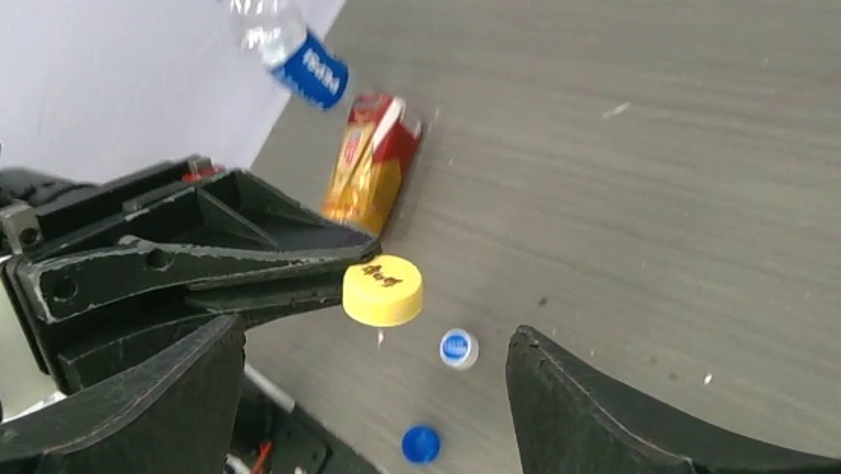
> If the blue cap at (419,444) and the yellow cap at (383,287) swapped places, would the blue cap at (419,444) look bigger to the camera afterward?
yes
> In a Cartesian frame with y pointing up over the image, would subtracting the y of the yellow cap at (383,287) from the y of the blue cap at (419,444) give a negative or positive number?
negative
